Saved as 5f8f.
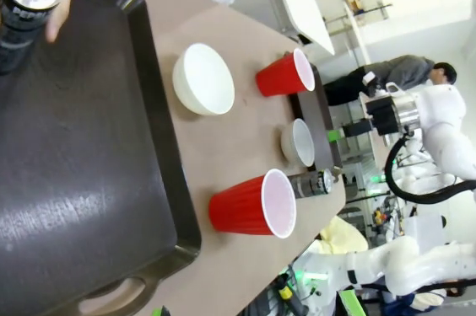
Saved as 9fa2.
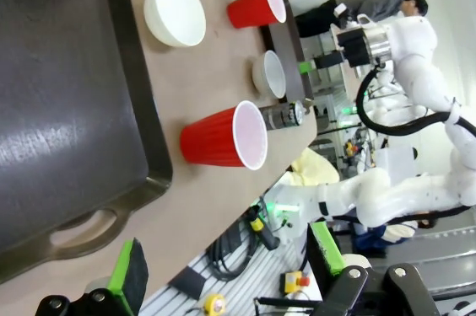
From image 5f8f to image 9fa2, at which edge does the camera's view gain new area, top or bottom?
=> Bottom
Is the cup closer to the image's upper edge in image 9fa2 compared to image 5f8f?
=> Yes
